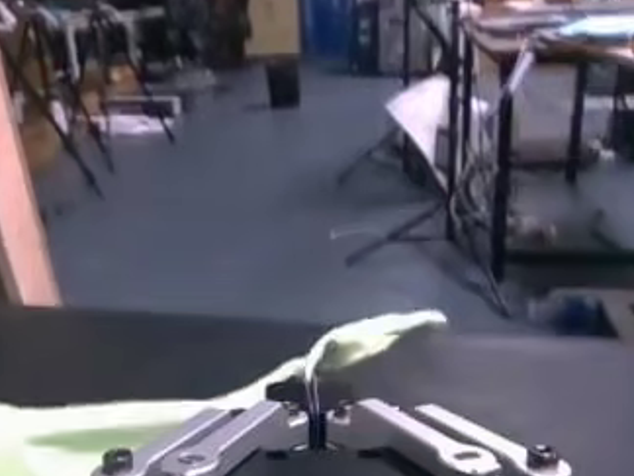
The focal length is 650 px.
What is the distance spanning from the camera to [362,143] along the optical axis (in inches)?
155.41

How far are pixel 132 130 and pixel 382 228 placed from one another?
2579mm

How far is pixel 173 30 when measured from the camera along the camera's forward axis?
6146 millimetres

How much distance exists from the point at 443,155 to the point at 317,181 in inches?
25.40

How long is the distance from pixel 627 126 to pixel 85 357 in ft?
11.885

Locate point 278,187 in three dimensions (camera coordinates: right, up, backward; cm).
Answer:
(-19.7, 25.7, -325.3)

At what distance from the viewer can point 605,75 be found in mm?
3729

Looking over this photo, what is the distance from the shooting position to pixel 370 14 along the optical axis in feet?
20.997

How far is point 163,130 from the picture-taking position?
179.90 inches

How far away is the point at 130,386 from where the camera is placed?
1.175ft

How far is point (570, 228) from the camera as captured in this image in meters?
2.576

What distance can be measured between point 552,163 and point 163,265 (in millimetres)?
2015

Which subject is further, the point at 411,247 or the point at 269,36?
the point at 269,36

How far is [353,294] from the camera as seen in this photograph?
7.044 feet

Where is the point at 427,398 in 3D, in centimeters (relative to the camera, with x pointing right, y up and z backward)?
(5.7, -8.3, -33.9)

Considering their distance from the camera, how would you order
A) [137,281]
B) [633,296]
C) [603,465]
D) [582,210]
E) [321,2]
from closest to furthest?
[603,465], [633,296], [137,281], [582,210], [321,2]

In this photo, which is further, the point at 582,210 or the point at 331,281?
the point at 582,210

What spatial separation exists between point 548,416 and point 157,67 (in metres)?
6.389

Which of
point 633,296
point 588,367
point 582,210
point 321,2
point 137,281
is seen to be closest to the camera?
point 588,367

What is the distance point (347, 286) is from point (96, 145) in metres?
2.640

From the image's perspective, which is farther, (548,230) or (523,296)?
(548,230)

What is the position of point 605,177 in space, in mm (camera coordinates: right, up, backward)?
(1359, 287, -3126)

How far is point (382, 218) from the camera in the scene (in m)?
2.772
